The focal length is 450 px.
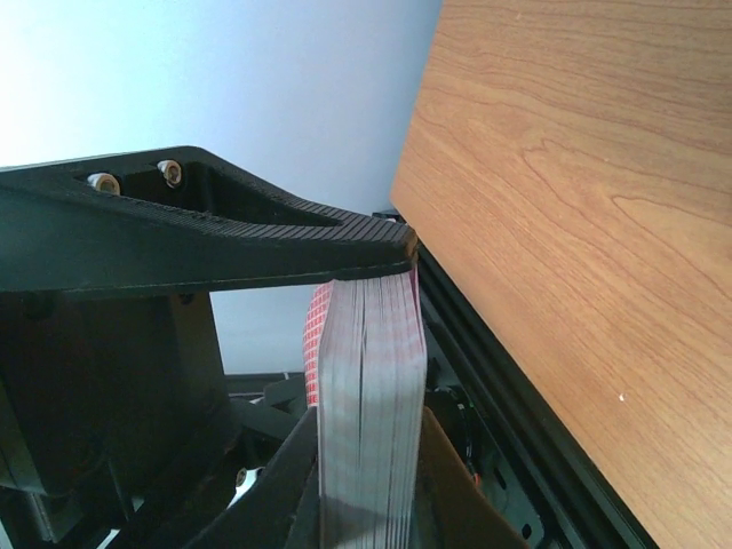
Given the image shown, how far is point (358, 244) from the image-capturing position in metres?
0.082

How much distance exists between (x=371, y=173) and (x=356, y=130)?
0.182ft

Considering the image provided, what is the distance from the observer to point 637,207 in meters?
0.219

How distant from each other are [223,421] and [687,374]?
0.630ft

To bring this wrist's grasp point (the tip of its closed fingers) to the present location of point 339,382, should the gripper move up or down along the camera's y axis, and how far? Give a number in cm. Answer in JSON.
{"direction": "up", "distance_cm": 1.9}

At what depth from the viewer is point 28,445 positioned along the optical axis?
0.298 ft

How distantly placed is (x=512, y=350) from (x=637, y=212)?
122 mm

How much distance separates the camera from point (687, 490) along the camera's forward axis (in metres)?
0.190

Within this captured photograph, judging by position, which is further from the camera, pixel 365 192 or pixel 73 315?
pixel 365 192

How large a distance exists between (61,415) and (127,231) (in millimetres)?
50

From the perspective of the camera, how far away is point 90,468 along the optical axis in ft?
0.346

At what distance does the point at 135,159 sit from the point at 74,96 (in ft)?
1.375

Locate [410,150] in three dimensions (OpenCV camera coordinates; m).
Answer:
(0.046, -0.129, 0.470)

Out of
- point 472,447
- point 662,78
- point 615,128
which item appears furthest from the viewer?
point 472,447

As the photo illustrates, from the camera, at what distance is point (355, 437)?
0.063 meters

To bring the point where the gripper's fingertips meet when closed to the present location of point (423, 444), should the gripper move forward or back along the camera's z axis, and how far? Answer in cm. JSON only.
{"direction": "back", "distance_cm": 2.3}

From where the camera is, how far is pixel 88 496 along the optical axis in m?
0.117

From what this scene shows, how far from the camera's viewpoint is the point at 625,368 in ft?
0.724

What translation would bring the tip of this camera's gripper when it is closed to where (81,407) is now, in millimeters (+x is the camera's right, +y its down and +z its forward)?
(-67, -3, 7)

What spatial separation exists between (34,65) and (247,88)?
7.42 inches

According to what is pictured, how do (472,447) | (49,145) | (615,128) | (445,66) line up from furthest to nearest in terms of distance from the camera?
(49,145), (445,66), (472,447), (615,128)

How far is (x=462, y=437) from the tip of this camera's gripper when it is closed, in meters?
0.253

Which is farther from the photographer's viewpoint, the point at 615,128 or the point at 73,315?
the point at 615,128

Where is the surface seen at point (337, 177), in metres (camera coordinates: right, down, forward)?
(-0.034, -0.114, 0.534)

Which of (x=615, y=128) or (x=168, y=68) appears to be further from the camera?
(x=168, y=68)

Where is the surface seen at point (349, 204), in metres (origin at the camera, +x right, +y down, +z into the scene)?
(-0.021, -0.086, 0.558)

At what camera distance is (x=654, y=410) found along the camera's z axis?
20.5 cm
